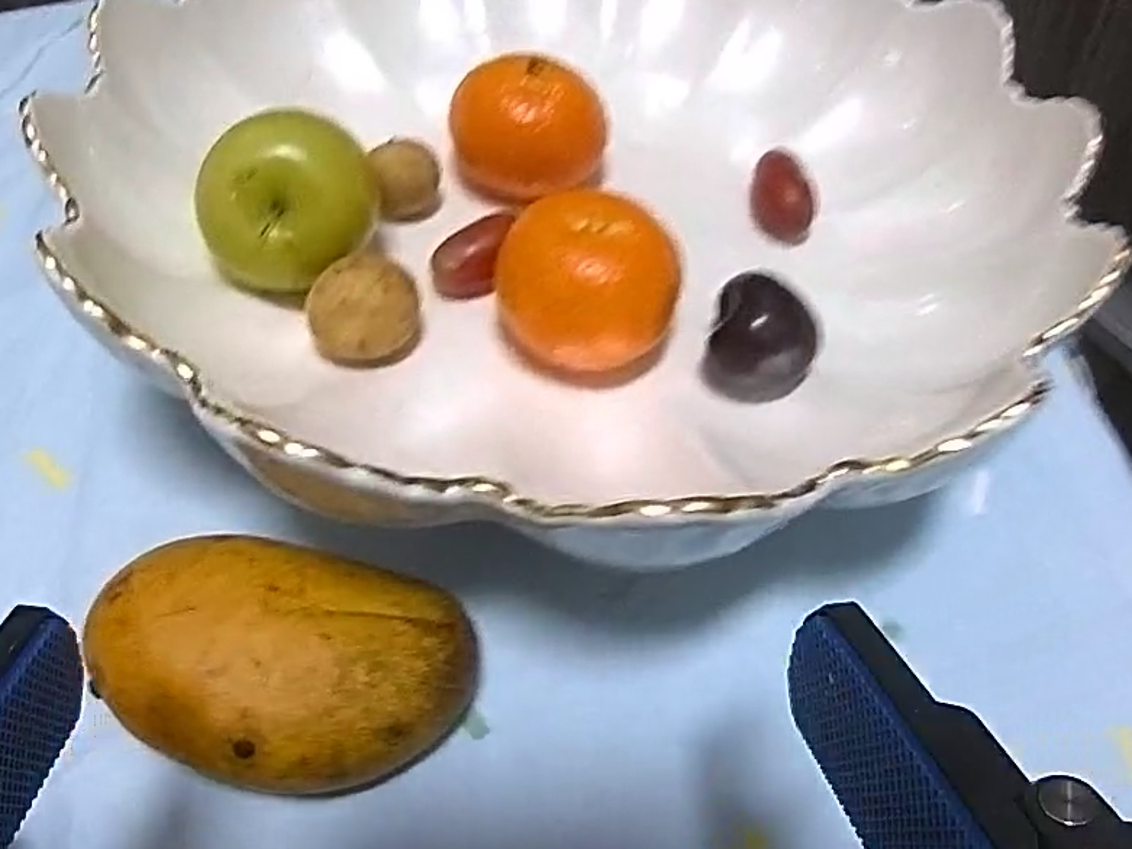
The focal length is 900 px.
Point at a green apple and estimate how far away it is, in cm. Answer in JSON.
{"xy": [287, 203], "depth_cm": 21.6}
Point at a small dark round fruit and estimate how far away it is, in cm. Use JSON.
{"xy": [763, 346], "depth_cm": 19.9}
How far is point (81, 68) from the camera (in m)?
0.352
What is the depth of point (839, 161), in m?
0.266
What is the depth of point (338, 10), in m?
0.306
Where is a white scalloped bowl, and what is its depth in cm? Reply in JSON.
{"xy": [722, 39], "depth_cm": 29.8}
